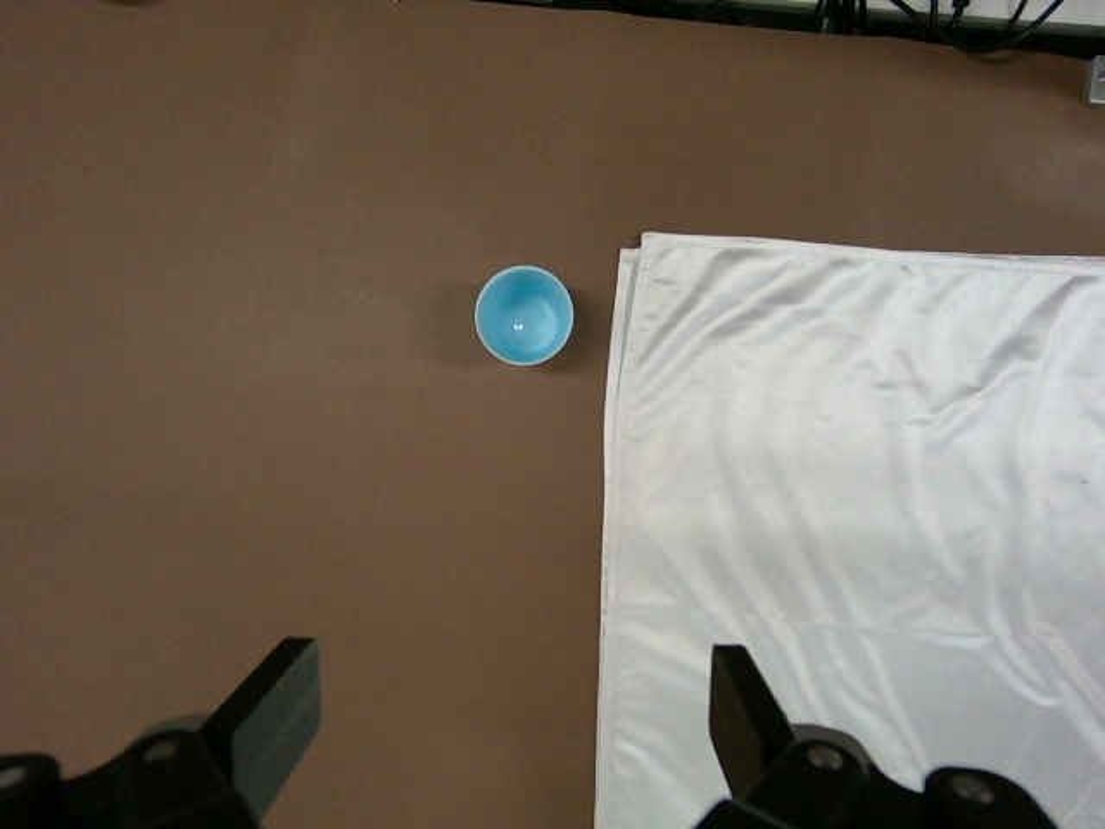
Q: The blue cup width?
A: 8.2 centimetres.
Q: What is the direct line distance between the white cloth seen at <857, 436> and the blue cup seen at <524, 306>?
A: 32.5 centimetres.
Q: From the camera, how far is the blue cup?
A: 59.5 centimetres.
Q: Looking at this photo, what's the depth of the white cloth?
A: 60.8 centimetres.
